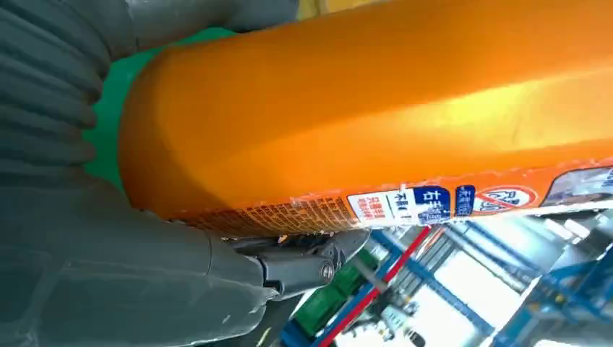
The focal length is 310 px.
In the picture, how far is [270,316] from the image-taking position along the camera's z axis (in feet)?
2.182

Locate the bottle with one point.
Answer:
(376, 108)

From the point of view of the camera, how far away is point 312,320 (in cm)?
242.8
